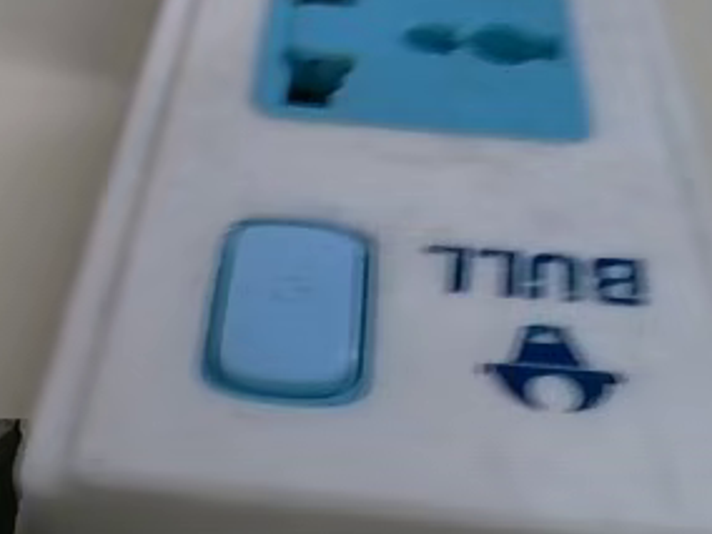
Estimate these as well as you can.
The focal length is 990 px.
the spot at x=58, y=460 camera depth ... 0.068 m.
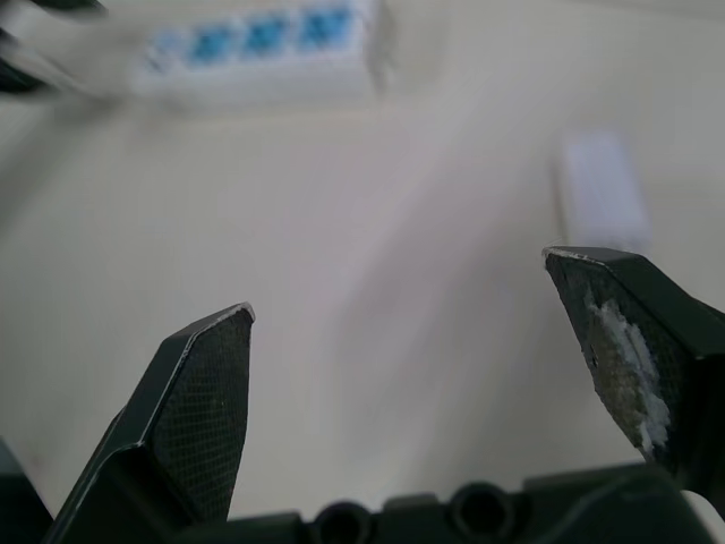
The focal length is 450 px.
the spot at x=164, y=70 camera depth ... 0.290 m.
